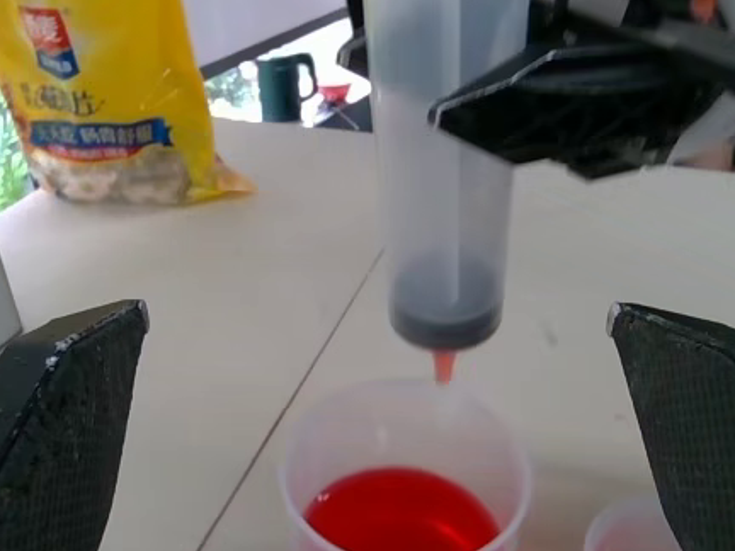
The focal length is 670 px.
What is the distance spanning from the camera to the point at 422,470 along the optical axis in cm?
30.7

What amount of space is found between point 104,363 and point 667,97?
0.15 metres

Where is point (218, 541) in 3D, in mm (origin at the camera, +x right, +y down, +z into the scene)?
(-76, 136, 335)

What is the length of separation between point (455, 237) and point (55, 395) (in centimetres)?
14.2

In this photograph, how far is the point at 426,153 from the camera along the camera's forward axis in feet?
0.58

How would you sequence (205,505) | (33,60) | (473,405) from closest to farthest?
(473,405) → (205,505) → (33,60)

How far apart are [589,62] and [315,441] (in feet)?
0.61

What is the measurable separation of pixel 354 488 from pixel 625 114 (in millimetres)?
200

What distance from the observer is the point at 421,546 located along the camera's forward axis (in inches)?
11.24

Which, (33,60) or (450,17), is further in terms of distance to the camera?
(33,60)

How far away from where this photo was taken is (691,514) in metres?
0.08

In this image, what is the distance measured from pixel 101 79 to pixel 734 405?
566mm

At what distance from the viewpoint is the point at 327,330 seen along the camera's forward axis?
1.580 ft

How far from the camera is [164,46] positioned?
0.56 meters

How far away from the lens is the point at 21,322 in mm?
482

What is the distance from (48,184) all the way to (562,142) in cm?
57.9

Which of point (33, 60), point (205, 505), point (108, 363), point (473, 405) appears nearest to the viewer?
point (108, 363)

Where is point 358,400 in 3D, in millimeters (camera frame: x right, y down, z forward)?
(-5, 54, 290)

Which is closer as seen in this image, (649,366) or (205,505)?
(649,366)

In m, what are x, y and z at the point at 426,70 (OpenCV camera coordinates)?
(0.014, -0.049, 0.162)

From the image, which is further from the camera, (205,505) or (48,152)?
(48,152)

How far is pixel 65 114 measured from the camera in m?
0.56

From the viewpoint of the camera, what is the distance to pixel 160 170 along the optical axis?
60.5 cm
